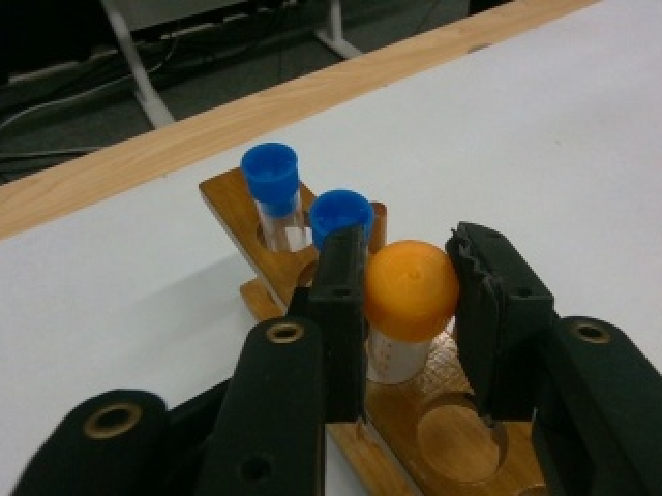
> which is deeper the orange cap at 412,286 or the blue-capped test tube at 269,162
The blue-capped test tube lies farther out.
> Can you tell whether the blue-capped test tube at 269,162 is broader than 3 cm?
Nope.
